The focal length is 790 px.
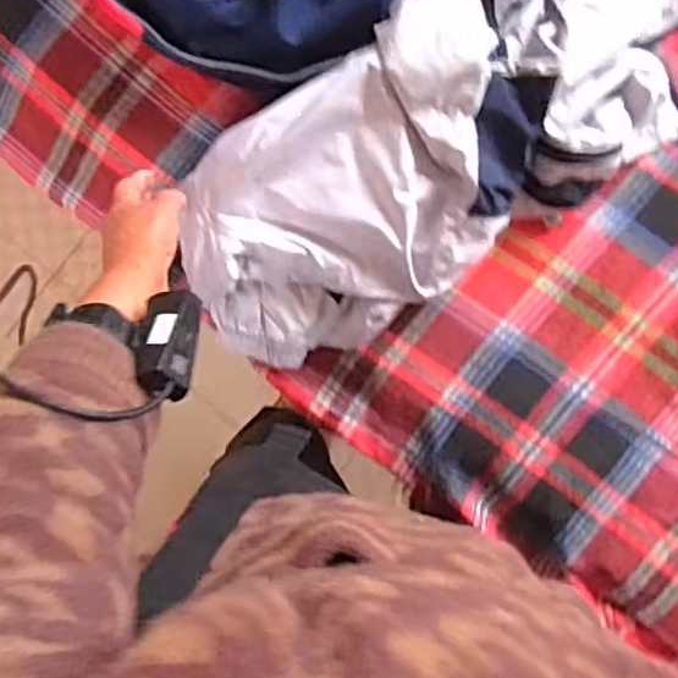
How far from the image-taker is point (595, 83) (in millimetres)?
644

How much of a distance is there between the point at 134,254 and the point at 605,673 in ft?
1.253

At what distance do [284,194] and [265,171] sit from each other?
0.025 m

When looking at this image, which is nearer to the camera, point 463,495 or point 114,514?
point 114,514

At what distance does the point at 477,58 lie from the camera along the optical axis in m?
0.589

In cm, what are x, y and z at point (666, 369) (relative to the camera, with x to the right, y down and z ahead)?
(29.2, 2.6, 72.9)

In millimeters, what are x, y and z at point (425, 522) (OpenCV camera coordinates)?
(52, 110, 493)

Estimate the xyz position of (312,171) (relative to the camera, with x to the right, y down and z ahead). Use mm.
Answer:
(-22, -136, 633)

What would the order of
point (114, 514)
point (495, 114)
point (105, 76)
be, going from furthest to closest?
point (105, 76)
point (495, 114)
point (114, 514)

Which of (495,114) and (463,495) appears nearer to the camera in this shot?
(495,114)

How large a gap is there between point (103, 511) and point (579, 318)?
1.592 feet

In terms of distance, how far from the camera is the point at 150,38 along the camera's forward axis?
25.11 inches

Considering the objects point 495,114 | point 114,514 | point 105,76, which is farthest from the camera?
point 105,76

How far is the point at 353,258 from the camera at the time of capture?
2.149ft

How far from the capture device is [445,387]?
28.50 inches

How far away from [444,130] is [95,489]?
381 mm

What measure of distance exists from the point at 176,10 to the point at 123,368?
34.1 centimetres

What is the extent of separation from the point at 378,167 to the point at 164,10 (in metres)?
0.224

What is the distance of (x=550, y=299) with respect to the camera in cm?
72.3

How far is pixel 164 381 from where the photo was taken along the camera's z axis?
46.0 cm

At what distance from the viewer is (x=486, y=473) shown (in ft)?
2.406

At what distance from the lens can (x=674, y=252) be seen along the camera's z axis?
2.338 ft

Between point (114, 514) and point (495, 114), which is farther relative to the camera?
point (495, 114)
